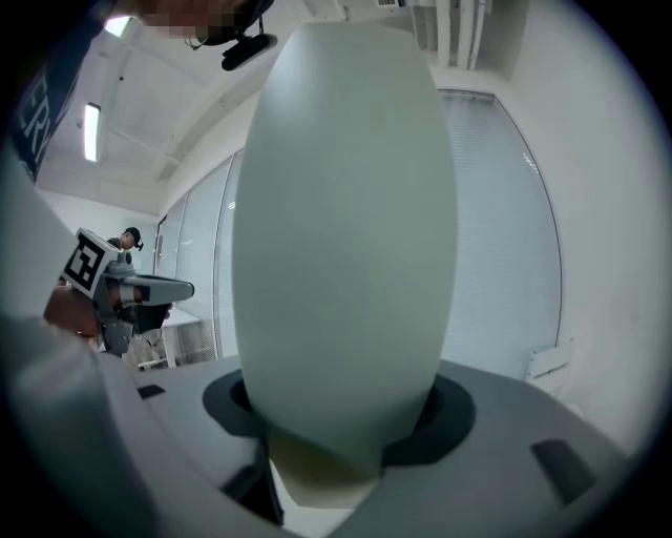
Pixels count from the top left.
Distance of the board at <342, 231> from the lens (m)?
About 0.052m
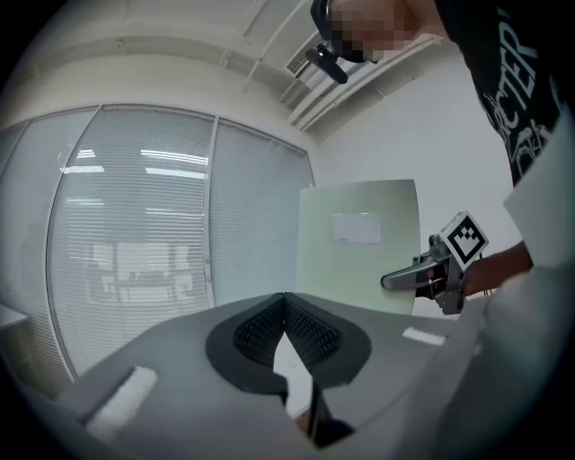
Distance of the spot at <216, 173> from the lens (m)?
About 0.819m
